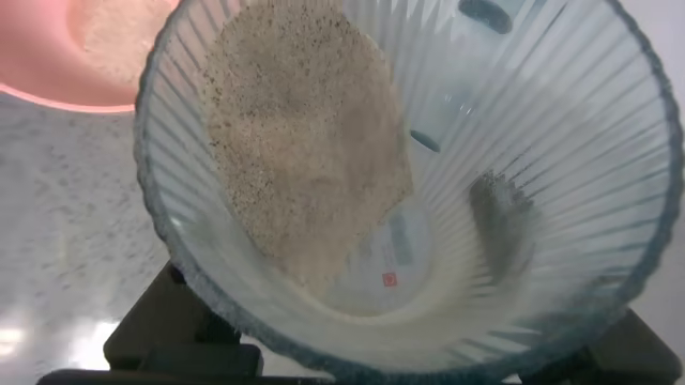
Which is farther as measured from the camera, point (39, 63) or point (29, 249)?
point (29, 249)

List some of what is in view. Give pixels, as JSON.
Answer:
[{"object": "cup", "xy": [514, 214]}]

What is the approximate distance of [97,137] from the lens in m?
0.220

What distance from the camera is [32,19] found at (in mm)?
186

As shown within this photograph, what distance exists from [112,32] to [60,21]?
0.084ft

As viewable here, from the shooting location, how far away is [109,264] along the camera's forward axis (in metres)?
0.220

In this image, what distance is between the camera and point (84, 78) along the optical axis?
190 mm

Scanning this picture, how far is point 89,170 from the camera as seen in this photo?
21.7 centimetres

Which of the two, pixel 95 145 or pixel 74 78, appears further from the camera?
pixel 95 145

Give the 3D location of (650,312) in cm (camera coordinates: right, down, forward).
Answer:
(42.2, 15.9, 46.8)

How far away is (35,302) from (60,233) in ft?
0.136

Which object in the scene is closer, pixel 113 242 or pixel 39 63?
pixel 39 63

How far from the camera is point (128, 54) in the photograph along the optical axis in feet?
0.679

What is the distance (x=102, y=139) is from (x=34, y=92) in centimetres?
6.1

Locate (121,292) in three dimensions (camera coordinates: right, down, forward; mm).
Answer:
(-141, 62, 222)

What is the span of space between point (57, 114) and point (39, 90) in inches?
2.21

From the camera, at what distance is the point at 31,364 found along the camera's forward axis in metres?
0.202

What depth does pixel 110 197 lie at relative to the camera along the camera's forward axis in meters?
0.221
